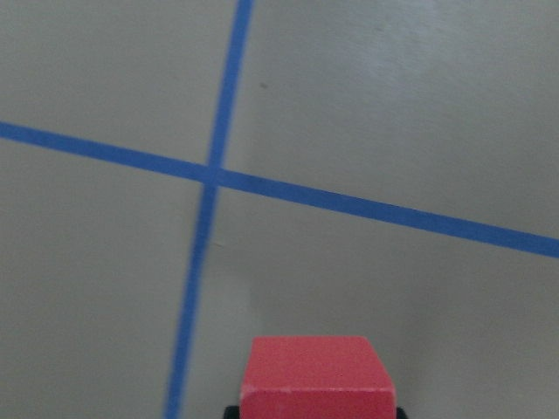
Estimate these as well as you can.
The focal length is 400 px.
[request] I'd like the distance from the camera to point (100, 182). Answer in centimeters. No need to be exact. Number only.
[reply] 25
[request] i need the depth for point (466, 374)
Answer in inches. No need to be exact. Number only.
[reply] 9
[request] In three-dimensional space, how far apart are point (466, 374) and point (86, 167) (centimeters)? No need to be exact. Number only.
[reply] 25
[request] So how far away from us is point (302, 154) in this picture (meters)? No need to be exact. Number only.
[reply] 0.24
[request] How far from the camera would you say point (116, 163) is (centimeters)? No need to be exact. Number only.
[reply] 25
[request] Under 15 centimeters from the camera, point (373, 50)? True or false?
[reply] False
